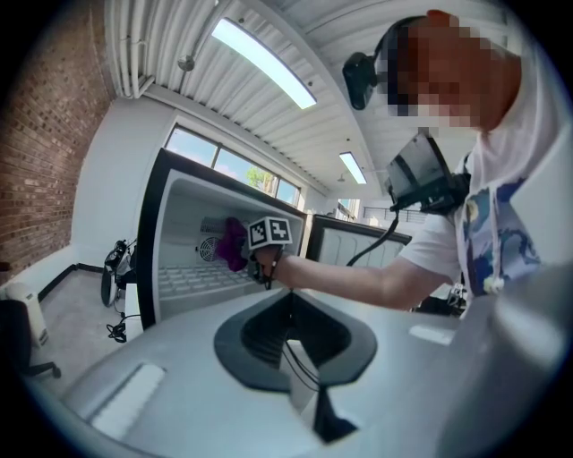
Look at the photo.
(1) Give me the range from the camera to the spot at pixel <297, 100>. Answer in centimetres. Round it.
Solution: approximately 107 centimetres
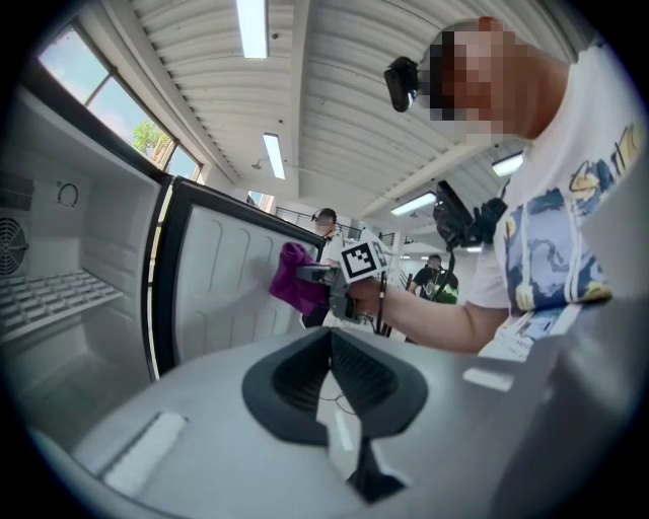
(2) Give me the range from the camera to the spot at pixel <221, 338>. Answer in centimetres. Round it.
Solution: approximately 26 centimetres
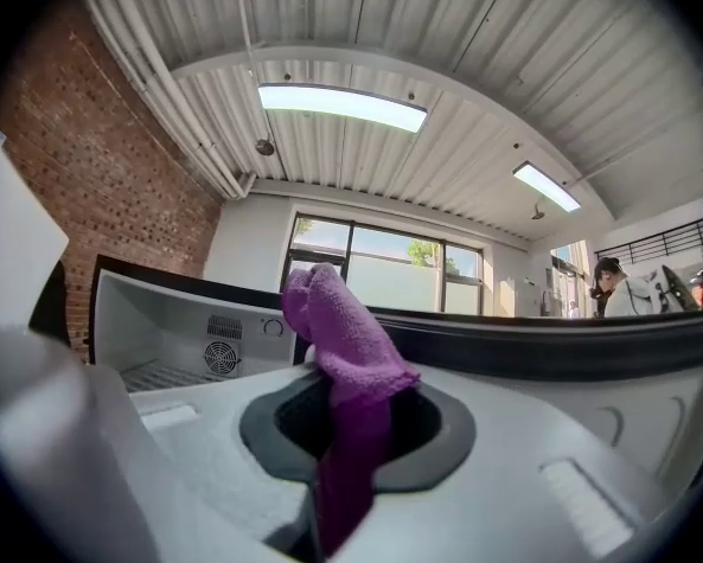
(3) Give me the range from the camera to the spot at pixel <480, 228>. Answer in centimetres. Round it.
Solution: approximately 255 centimetres
